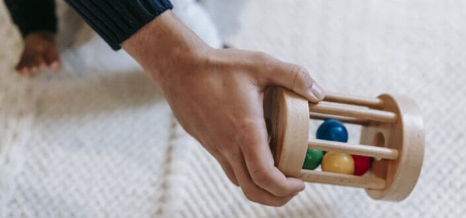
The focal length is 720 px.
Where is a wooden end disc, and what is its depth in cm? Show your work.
Position in the image: (400, 142)
Endpoints: (394, 200), (400, 97)
Apparent size = sqrt((400 - 394)**2 + (200 - 97)**2) = 103 px
Real size ~ 7.9 cm
Depth = focal length * real size / apparent size = 720 * 7.9 / 103 = 55.2 cm
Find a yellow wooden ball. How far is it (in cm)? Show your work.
Position in the image: (338, 163)
Endpoints: (322, 160), (353, 165)
Apparent size = sqrt((353 - 322)**2 + (165 - 160)**2) = 31 px
Real size ~ 2.5 cm
Depth = focal length * real size / apparent size = 720 * 2.5 / 31 = 58.1 cm
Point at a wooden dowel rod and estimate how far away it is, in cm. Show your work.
Position in the image: (353, 149)
Endpoints: (308, 143), (397, 154)
Apparent size = sqrt((397 - 308)**2 + (154 - 143)**2) = 90 px
Real size ~ 6.7 cm
Depth = focal length * real size / apparent size = 720 * 6.7 / 90 = 53.6 cm
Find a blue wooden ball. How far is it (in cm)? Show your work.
Position in the image: (332, 131)
Endpoints: (317, 128), (347, 134)
Apparent size = sqrt((347 - 317)**2 + (134 - 128)**2) = 31 px
Real size ~ 2.5 cm
Depth = focal length * real size / apparent size = 720 * 2.5 / 31 = 58.1 cm
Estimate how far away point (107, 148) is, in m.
0.678
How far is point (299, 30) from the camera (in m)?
0.762
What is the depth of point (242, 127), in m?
0.511
